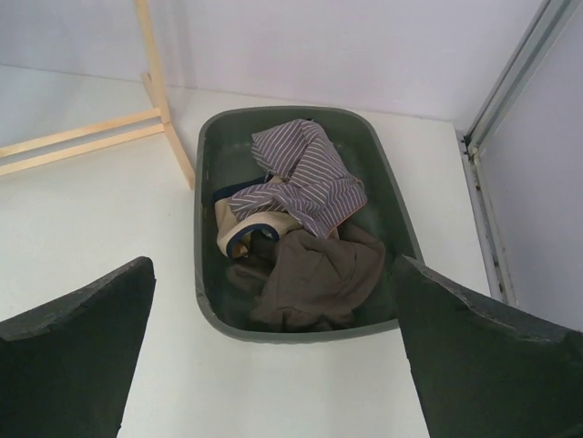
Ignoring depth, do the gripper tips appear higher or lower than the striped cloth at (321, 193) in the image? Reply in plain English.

The gripper tips are lower in the image.

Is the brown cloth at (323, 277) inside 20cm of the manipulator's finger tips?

no

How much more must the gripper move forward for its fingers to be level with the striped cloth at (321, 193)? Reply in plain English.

The forward offset of the striped cloth at (321, 193) from the gripper's fingertips along the gripper's pointing direction is 22.8cm.

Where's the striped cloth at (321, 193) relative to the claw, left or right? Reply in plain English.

Horizontally, the striped cloth at (321, 193) is offset from the gripper to the right.

